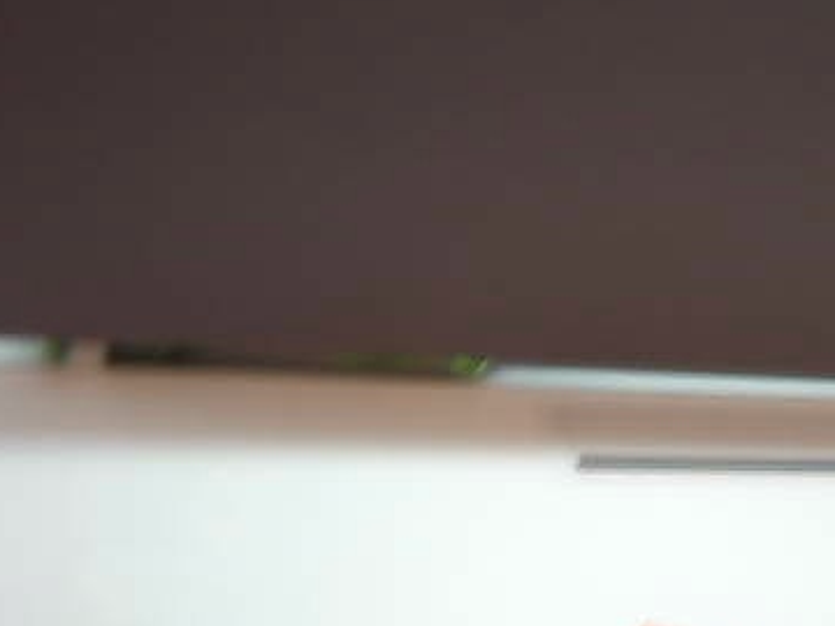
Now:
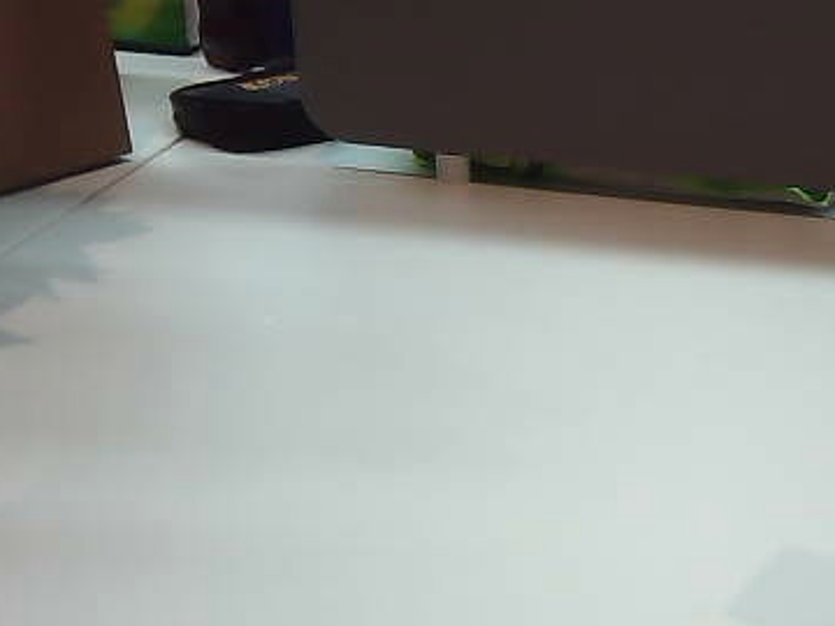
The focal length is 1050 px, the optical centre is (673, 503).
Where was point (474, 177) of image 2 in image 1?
[111, 365]
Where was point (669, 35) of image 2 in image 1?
[308, 231]
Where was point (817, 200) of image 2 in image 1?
[471, 368]
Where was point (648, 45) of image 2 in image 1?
[287, 240]
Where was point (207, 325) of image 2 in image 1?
out of view
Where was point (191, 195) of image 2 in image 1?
out of view
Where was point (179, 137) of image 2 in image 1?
out of view
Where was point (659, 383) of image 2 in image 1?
[317, 613]
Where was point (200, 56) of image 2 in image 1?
out of view
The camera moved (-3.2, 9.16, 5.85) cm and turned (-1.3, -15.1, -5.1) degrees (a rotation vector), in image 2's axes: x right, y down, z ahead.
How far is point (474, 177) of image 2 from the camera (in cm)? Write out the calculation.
In image 1: (111, 365)
Lens distortion: small
Without the rotation = (111, 365) rotated by (1.3, 15.1, 5.1) degrees = (442, 321)
Disparity in y = 321 − 177 = 144 px
Pixels from centre = 321 − 503 = -182 px
Depth = (focal length × move down − pixels from centre × move ahead) ÷ disparity = (1050 × 9.16 − (-182) × 5.85) ÷ 144 = (9618 − (-1064.7)) ÷ 144 = 10682.7 ÷ 144 = 74.2 cm
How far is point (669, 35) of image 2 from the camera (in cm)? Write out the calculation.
In image 1: (308, 231)
Lens distortion: small
Without the rotation = (308, 231) rotated by (1.3, 15.1, 5.1) degrees = (622, 202)
Disparity in y = 202 − 35 = 167 px
Pixels from centre = 202 − 503 = -301 px
Depth = (focal length × move down − pixels from centre × move ahead) ÷ disparity = (1050 × 9.16 − (-301) × 5.85) ÷ 167 = (9618 − (-1760.85)) ÷ 167 = 11378.85 ÷ 167 = 68.1 cm
